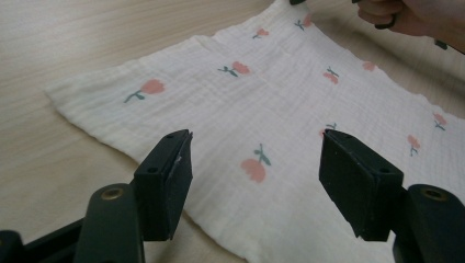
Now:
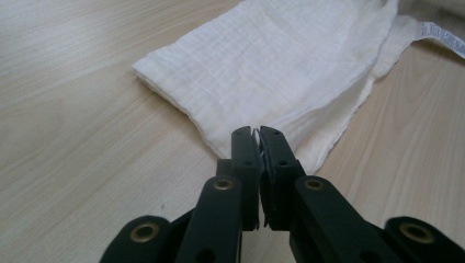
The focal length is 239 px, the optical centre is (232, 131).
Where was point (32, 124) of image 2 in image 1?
[51, 185]
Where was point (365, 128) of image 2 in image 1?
hidden
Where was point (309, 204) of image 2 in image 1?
on the gripper
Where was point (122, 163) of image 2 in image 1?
hidden
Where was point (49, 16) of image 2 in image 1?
[73, 53]
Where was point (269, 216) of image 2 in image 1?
on the gripper
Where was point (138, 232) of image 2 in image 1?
on the gripper
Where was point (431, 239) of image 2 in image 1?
on the gripper
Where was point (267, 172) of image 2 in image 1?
on the gripper
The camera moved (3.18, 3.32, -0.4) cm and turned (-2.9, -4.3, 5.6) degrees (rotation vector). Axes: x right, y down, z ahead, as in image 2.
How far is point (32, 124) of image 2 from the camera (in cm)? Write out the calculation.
In image 1: (51, 185)
Lens distortion: small
Without the rotation = (51, 185) rotated by (2.9, 4.3, -5.6) degrees = (85, 185)
Parallax in y = 185 - 124 = 61 px
Pixels from centre = 185 - 131 = 54 px
Depth = (focal length × move down - pixels from centre × move ahead) / parallax = (239 × 3.32 - 54 × (-0.4)) / 61 = (793.48 - (-21.6)) / 61 = 815.08 / 61 = 13.4 cm
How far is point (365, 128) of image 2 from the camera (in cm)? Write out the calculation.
In image 1: hidden, so can't triangulate
Depth ≈ 17.3 cm
